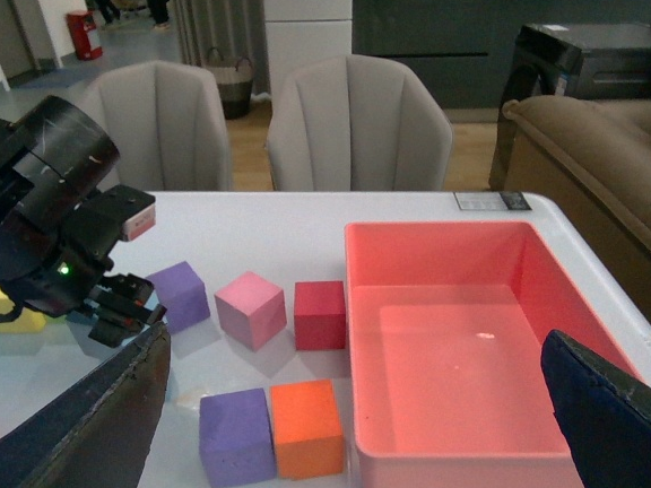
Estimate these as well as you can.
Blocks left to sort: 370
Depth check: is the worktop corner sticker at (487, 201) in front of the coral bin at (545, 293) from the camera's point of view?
no
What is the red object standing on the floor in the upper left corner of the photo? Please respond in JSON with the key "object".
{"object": "fire extinguisher"}
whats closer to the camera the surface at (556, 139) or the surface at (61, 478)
surface at (61, 478)
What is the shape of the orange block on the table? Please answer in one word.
Cube
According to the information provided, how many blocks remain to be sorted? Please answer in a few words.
370 blocks
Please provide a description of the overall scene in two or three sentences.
A white table holds several coloured blocks and an open coral-pink bin, with a black robotic arm reaching in from the left. Two grey upholstered chairs stand on the far side of the table, and a brown padded piece of furniture is visible on the right. Dark gripper fingers appear at the lower left and lower right edges of the view.
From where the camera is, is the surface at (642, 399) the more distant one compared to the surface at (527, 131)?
no
